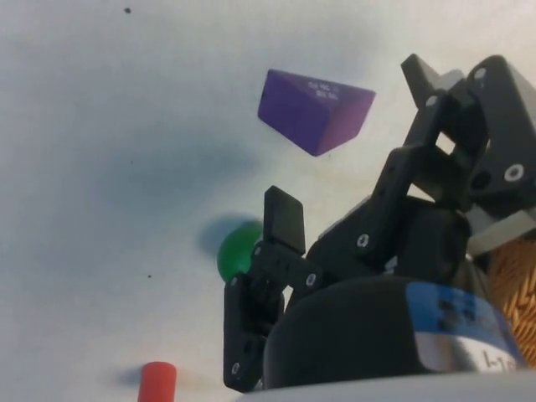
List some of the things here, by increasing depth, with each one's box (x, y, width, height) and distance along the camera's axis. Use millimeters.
purple triangular block: [258, 70, 117, 86]; 247 mm
green ball: [217, 222, 45, 60]; 304 mm
red cylinder: [138, 362, 39, 40]; 414 mm

